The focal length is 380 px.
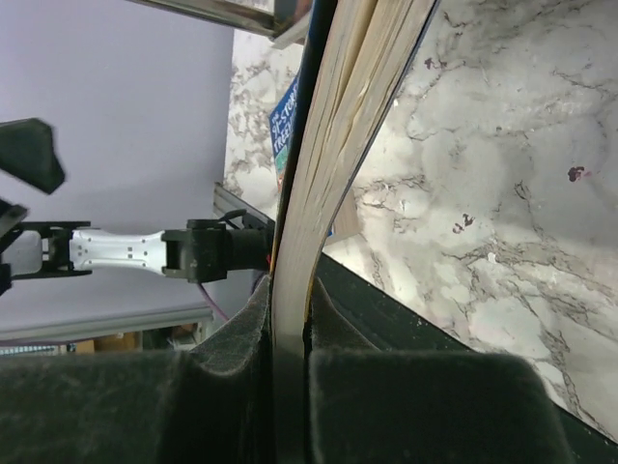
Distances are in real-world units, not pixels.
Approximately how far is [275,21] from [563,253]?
1.120 feet

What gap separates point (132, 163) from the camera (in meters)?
0.728

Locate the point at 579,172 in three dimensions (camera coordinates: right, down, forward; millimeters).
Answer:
(157, -36, 219)

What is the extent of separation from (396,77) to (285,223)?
36 mm

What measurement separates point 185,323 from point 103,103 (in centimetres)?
47.7

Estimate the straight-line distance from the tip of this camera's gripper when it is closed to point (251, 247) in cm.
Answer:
42.4

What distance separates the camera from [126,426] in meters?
0.031

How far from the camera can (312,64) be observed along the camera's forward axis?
7.1 centimetres

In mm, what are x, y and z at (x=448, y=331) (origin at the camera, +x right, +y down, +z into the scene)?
(110, 78, 304)

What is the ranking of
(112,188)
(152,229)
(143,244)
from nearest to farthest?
1. (143,244)
2. (112,188)
3. (152,229)

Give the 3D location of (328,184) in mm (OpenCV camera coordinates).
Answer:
(3, -10, 76)

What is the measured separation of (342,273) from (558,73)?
0.274 meters

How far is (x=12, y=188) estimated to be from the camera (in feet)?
2.119

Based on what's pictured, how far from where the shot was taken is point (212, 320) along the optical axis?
86.8 centimetres

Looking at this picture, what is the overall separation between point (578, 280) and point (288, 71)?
0.442 meters

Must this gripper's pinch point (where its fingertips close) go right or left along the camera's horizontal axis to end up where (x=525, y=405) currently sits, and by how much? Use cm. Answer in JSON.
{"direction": "right", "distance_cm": 2.3}

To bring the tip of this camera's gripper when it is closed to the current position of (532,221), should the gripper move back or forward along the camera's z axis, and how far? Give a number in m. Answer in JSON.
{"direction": "forward", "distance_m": 0.094}

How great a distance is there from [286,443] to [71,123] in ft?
2.442

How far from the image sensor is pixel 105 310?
2.561 ft

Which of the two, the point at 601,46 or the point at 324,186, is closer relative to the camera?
the point at 324,186

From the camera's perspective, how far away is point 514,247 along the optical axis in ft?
0.836

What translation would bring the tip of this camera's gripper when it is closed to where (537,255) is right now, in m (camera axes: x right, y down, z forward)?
(0.151, -0.006, 0.093)

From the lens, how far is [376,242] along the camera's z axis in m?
0.378

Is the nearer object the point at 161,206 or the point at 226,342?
the point at 226,342

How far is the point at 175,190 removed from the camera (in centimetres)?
78.5

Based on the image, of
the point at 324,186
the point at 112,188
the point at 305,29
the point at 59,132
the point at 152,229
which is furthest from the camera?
the point at 152,229

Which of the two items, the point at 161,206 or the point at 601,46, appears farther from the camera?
the point at 161,206
